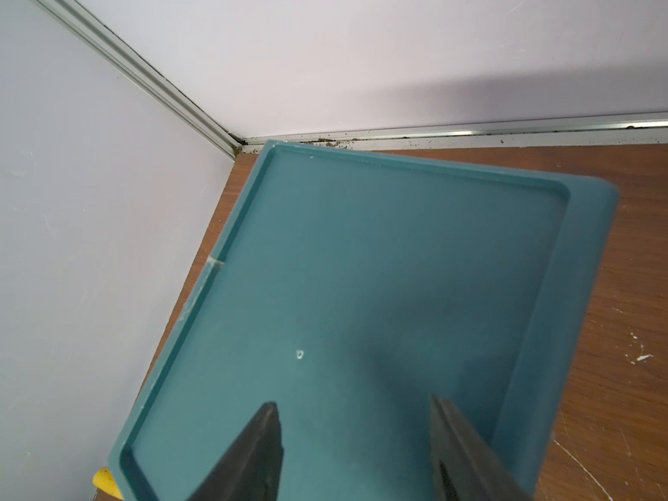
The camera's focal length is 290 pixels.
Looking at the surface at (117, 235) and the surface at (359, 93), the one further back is the surface at (117, 235).
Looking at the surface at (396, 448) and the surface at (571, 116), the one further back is the surface at (571, 116).
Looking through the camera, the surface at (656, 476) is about 21.0 cm away.
